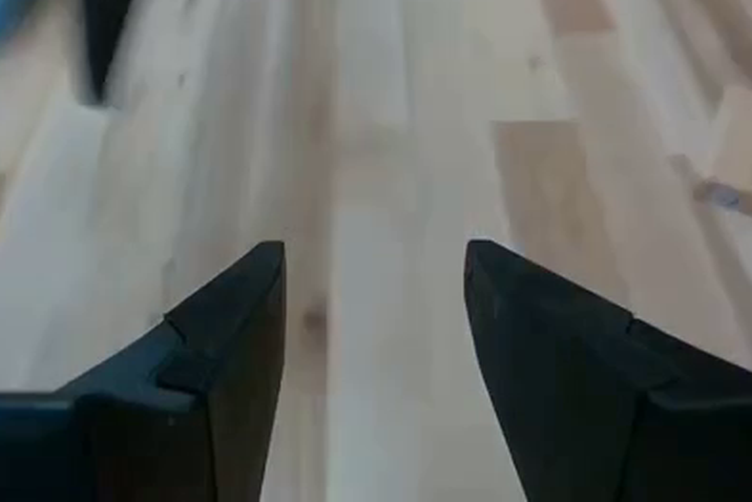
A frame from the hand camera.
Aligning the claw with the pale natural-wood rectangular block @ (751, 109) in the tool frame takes 217 millimetres right and 27 millimetres down.
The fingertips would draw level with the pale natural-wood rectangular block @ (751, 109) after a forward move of 216 millimetres.
